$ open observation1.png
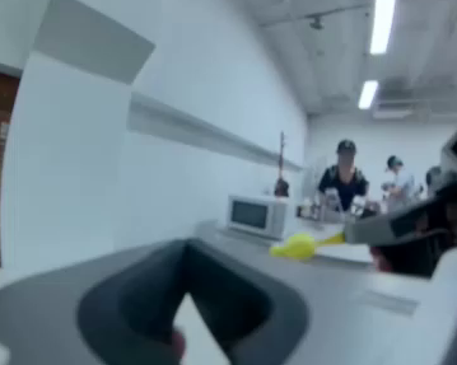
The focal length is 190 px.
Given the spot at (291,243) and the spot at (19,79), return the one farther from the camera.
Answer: My answer is the spot at (19,79).
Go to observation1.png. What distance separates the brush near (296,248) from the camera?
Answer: Somewhere near 23.2 cm.
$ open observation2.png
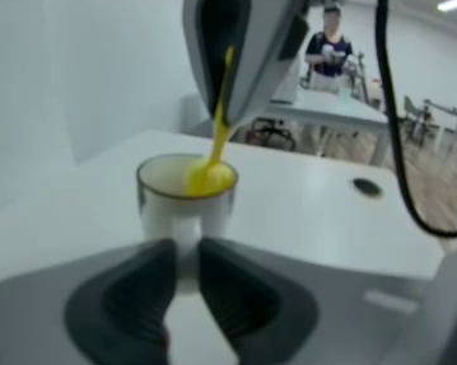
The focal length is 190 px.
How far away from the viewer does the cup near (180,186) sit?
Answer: The cup near (180,186) sits about 16.3 cm away.
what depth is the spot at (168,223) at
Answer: Roughly 12.3 cm from the viewpoint.
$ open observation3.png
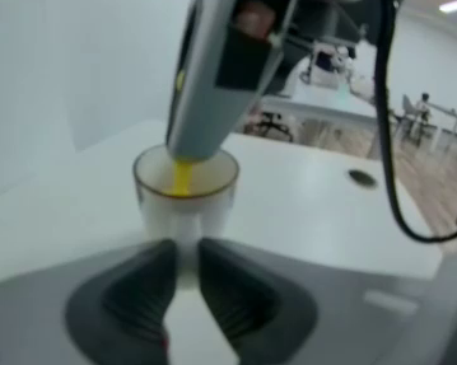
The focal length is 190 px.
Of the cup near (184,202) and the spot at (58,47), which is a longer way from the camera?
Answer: The spot at (58,47) is more distant.
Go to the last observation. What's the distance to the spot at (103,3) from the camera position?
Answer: Estimated at 33.6 cm.
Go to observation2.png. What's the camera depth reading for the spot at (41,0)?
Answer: Depth: 11.6 cm.
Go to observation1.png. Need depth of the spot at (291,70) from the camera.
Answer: 318.7 cm or so.
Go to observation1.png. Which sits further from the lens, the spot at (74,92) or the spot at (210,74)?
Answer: The farther one is the spot at (210,74).
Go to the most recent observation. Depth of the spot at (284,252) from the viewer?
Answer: Roughly 19.5 cm.
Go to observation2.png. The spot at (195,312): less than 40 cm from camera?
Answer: Yes.
